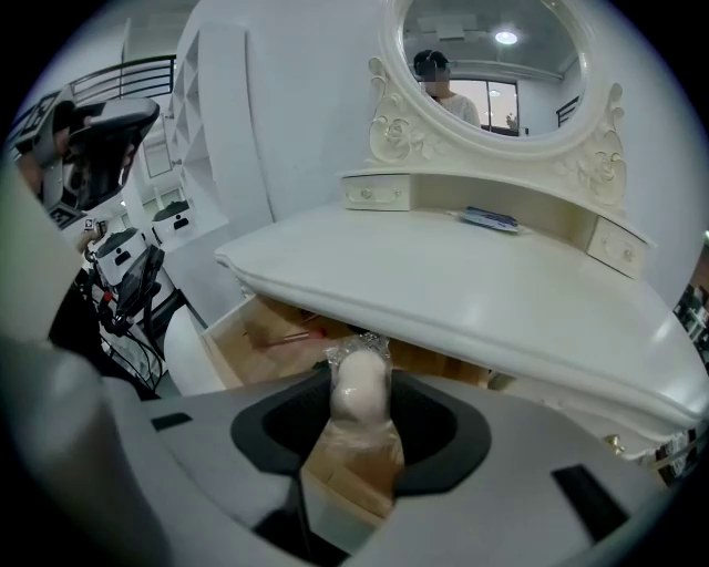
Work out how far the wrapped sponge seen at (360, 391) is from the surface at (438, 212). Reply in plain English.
Between the wrapped sponge seen at (360, 391) and the surface at (438, 212), the distance is 0.374 meters.
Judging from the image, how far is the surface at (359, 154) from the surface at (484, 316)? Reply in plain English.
Taking depth into account, the surface at (359, 154) and the surface at (484, 316) are 0.553 meters apart.
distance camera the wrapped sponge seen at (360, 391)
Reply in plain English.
In camera coordinates, the wrapped sponge seen at (360, 391) has a depth of 0.089 meters.
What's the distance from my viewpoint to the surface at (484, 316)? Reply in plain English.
From where the picture was taken, the surface at (484, 316) is about 0.099 meters away.
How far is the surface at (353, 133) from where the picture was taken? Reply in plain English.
Relative to the camera, the surface at (353, 133) sits at a depth of 0.403 meters.
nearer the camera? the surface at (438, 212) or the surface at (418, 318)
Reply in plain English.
The surface at (438, 212) and the surface at (418, 318) differ in depth, and the closer of them is the surface at (418, 318).
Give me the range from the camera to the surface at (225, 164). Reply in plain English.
Seen from the camera, the surface at (225, 164) lies at a depth of 0.542 meters.
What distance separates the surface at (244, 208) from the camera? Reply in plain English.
The surface at (244, 208) appears at a camera distance of 0.700 meters.
